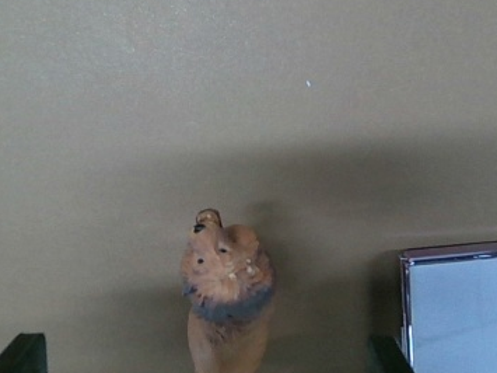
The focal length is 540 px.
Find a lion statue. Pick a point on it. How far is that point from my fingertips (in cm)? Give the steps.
Where the fingertips would meet: pixel (208, 347), depth ≈ 16.4 cm
Lion statue: pixel (226, 340), depth ≈ 19.2 cm
Ahead = object depth - fingertip depth = 19.2 - 16.4 = 2.8 cm
Right of the fingertips ≈ 0.5 cm
Down from the fingertips ≈ 0.8 cm
Straight-line distance = √(ahead² + right² + down²) = √(2.8² + 0.5² + 0.8²) = 3.0 cm
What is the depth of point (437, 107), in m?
0.239
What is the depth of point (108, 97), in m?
0.240
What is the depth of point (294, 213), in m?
0.244
